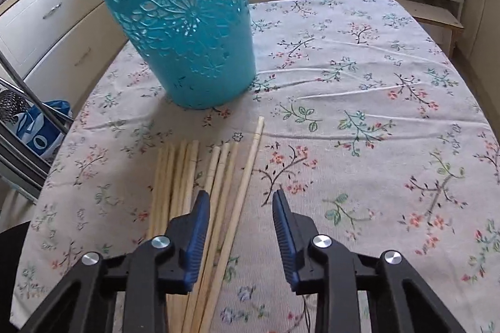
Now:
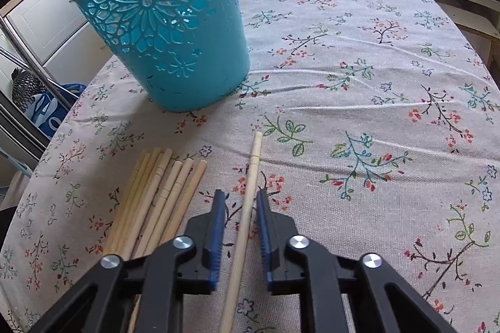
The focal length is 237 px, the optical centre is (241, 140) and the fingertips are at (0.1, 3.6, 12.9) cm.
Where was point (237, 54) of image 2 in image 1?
[250, 57]
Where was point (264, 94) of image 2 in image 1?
[275, 89]
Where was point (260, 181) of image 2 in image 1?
[290, 152]
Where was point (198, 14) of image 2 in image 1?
[229, 25]
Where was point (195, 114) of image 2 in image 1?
[218, 109]
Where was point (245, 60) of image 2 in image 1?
[254, 62]
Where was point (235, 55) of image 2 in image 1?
[249, 58]
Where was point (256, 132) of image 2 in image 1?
[277, 117]
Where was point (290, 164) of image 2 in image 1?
[309, 137]
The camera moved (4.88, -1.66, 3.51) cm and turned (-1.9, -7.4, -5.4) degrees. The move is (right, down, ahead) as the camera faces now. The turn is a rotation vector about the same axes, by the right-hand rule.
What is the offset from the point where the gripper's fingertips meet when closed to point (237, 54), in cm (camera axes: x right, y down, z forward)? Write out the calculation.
In image 1: (250, 57)
Lens distortion: small
Corrected for the turn = (250, 57) rotated by (1.9, 7.4, 5.4) degrees = (290, 49)
Shift in x = 290 − 237 = 53 px
Pixels from centre = 290 − 241 = 49 px
Depth = (focal length × move right − pixels from centre × move ahead) / shift = (237 × 4.88 − 49 × 3.51) / 53 = (1156.56 − 171.99) / 53 = 984.57 / 53 = 18.6 cm
Right of the camera ≈ -0.4 cm
Down from the camera ≈ -7.1 cm
From the fingertips = (right, down, depth) − fingertips = (-0.4, -7.1, 18.6) − (0.1, 3.6, 12.9) = (-0.5, -10.7, 5.7) cm
Between the fingers? no
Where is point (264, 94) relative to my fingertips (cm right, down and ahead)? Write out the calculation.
In image 1: (275, 89)
Lens distortion: small
Corrected for the turn = (275, 89) rotated by (1.9, 7.4, 5.4) degrees = (313, 84)
Shift in x = 313 − 264 = 49 px
Pixels from centre = 313 − 241 = 72 px
Depth = (focal length × move right − pixels from centre × move ahead) / shift = (237 × 4.88 − 72 × 3.51) / 49 = (1156.56 − 252.72) / 49 = 903.84 / 49 = 18.4 cm
Right of the camera = (x − centre x) × depth / focal length = (264 − 241) × 18.4 / 237 = 1.8 cm
Down from the camera = (y − centre y) × depth / focal length = (94 − 140) × 18.4 / 237 = -3.6 cm
From the fingertips = (right, down, depth) − fingertips = (1.8, -3.6, 18.4) − (0.1, 3.6, 12.9) = (1.7, -7.2, 5.5) cm
Between the fingers? no
